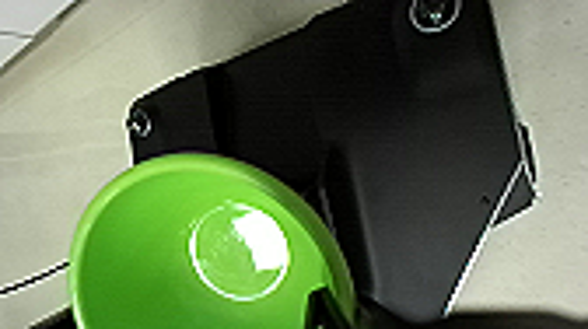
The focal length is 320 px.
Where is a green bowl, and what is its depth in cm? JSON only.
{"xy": [204, 250], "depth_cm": 17.3}
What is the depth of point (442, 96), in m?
0.375
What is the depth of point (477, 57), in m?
0.356
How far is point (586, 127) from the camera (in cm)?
54.1
